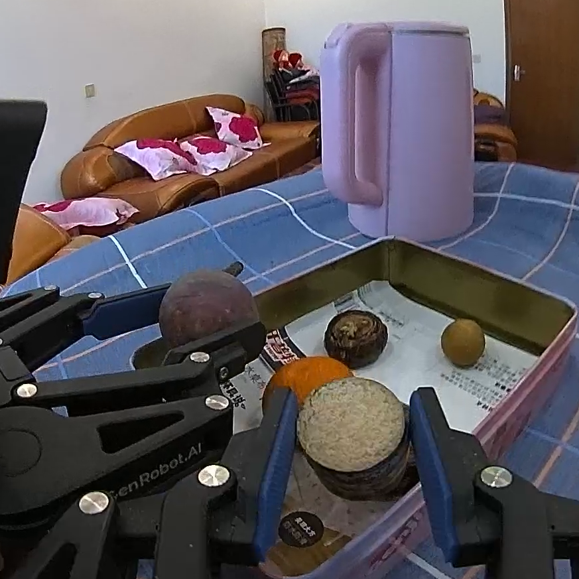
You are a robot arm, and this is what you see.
The pink kettle should sit in the middle of the final image. Trimming is not allowed, only adding canvas: which side, left or right? right
Trimming the image from the top edge downward, which of the pink kettle or the small tan round fruit at (464,341) stays visible longer? the small tan round fruit
Would a gripper entering from the right border of the photo reach the small tan round fruit at (464,341) sooner than one entering from the left border? yes
Were the dark brown fruit at (355,339) and the small tan round fruit at (464,341) swapped, would the camera then see the dark brown fruit at (355,339) to the right or left of the small tan round fruit at (464,341)? right
With a gradient filter shading the lower part of the frame, which of the dark brown fruit at (355,339) or the pink kettle receives heavier shading? the dark brown fruit
Suppose the image is cut down the middle and the two halves trade places. Would the pink kettle then sit in the left-hand half? yes
